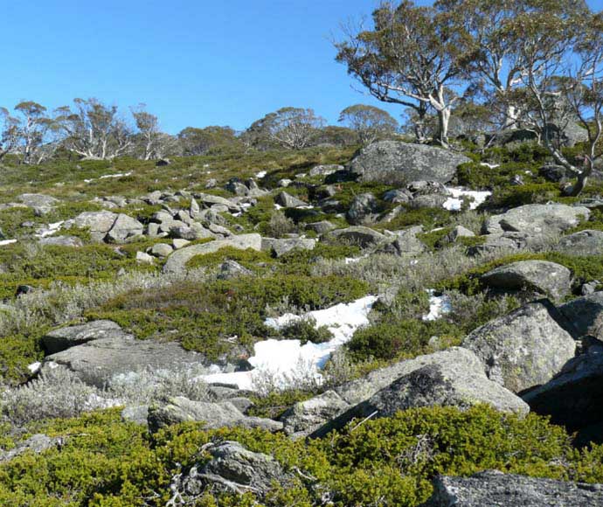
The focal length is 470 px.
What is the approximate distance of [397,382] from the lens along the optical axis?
408cm

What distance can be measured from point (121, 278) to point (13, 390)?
16.2 feet

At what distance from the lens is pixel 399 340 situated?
22.1 ft

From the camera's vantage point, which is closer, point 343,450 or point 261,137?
point 343,450

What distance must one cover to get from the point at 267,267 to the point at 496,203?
11.0 metres

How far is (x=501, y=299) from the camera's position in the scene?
7820 mm

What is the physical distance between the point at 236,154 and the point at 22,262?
1395 inches

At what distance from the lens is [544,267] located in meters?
8.08

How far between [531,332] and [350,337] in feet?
9.38

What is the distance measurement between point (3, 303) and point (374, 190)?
15.8m

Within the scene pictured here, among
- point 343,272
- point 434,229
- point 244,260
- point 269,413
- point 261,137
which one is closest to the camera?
point 269,413

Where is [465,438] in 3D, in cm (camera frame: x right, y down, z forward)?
(115, 130, 333)

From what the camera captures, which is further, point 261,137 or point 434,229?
point 261,137

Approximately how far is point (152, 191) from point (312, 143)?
3164cm

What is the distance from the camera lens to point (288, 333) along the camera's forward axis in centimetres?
779

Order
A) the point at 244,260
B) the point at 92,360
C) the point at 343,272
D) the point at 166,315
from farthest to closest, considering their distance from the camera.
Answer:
the point at 244,260 > the point at 343,272 > the point at 166,315 > the point at 92,360

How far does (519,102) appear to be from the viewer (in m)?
20.6

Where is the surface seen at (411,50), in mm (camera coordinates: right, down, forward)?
(6543, -12122, 28312)

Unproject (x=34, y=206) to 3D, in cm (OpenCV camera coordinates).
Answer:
(-1207, -211, 2145)

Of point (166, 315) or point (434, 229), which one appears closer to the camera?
point (166, 315)

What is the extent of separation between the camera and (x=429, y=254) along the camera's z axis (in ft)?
38.7

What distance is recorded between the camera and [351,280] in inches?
383

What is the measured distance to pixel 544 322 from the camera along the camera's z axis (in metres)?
5.50
